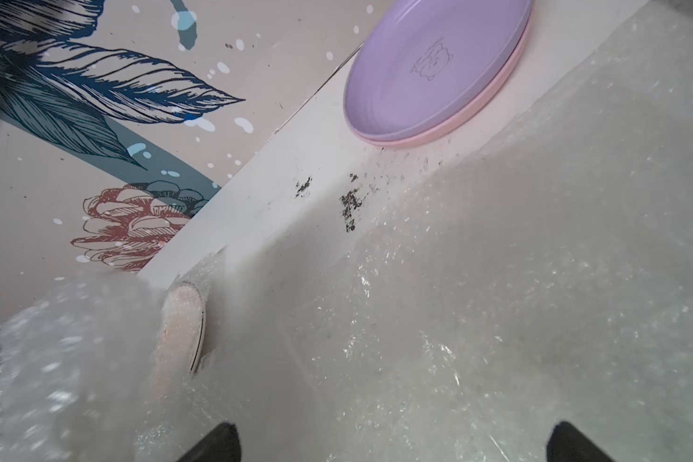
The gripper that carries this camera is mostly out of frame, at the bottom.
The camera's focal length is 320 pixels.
Prompt: What is the projected distance from the fingertips to the pink plate at pixel column 438, row 134 along the approach direction? Use m. Leave out the unit.
Response: 0.236

Prompt: Operator check: the pink plate at pixel column 438, row 134 left or right of TCP?
Response: right

Prompt: vertical offset of the pink plate at pixel column 438, row 134 from the tool axis in the gripper's own frame? Use m. Leave out the unit. Positive means down.
Response: -0.054

